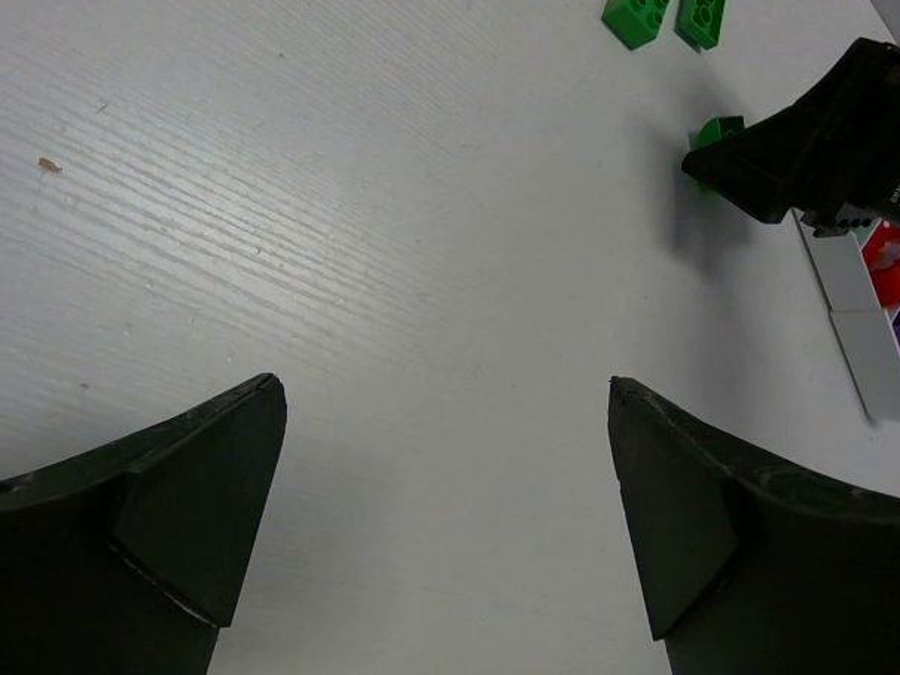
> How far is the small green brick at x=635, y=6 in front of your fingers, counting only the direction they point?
approx. 28.1cm
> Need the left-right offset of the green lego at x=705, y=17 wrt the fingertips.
right: 17.0cm
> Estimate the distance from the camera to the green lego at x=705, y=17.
approx. 40.1cm
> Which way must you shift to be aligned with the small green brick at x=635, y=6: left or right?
right
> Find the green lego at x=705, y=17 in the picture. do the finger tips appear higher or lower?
lower
